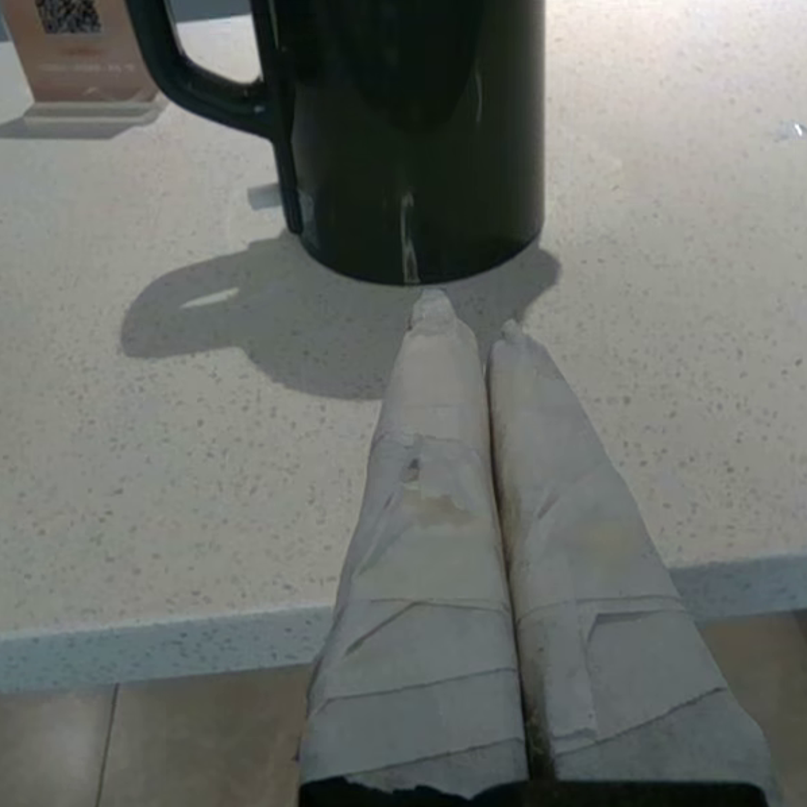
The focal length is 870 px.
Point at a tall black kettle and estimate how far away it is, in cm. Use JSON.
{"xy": [394, 97], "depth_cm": 38.0}
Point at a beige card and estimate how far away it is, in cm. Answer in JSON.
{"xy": [64, 64], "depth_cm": 60.4}
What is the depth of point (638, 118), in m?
0.55
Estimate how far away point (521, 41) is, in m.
0.39
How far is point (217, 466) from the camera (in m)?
0.37
